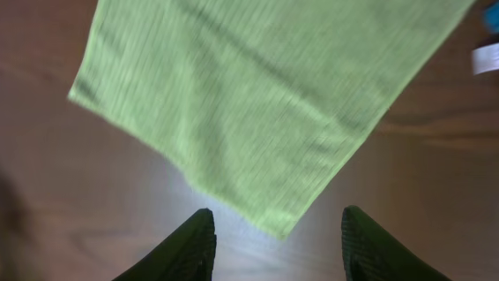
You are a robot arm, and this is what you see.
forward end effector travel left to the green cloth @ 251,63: 0.212 metres
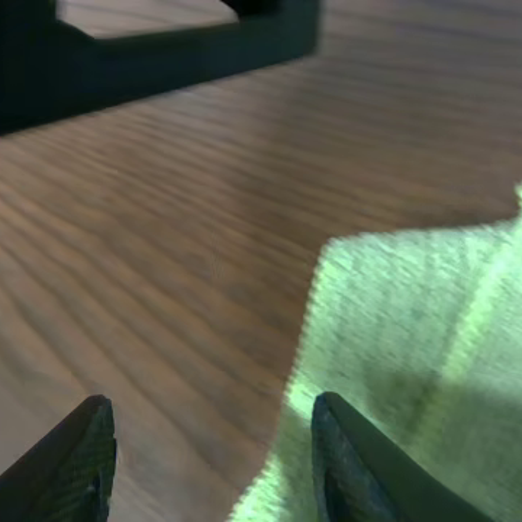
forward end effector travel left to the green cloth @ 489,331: 0.028 metres
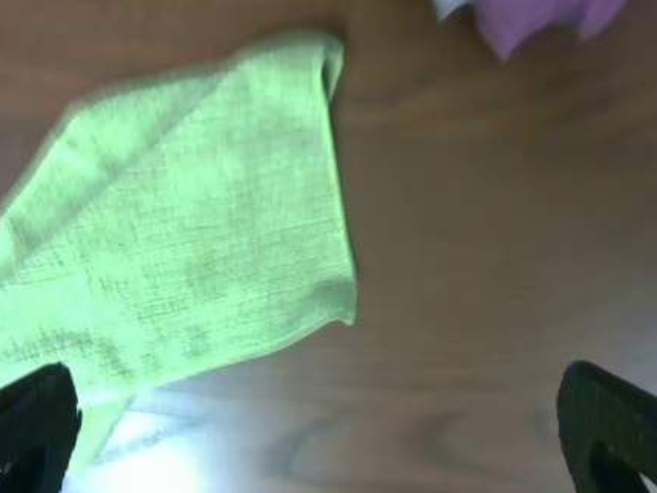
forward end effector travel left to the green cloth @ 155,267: 0.191 metres
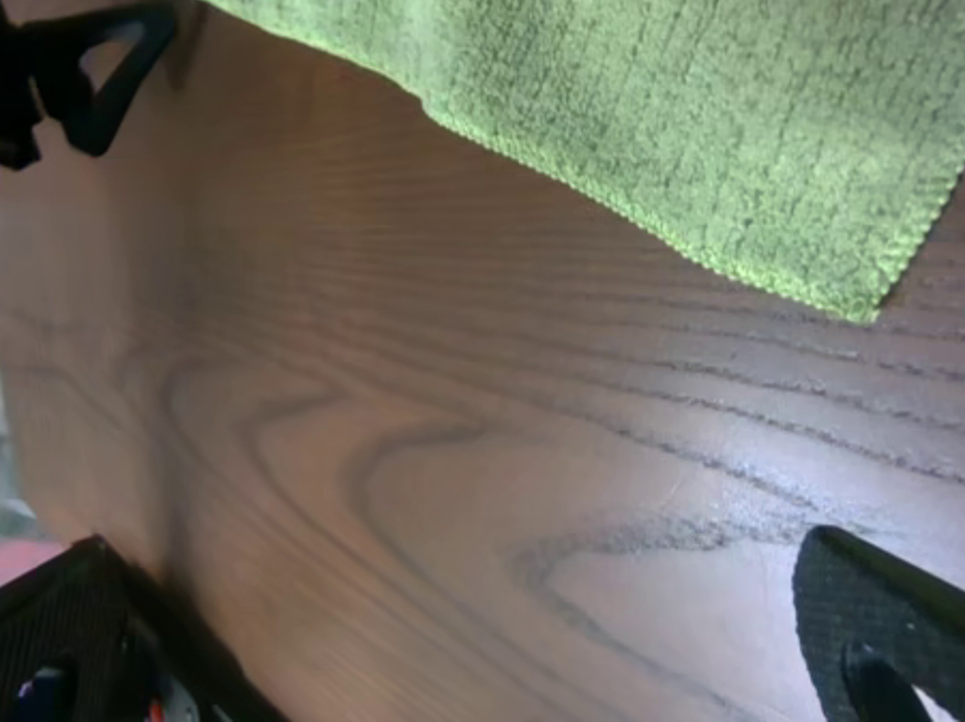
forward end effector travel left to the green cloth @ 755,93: 0.084 metres
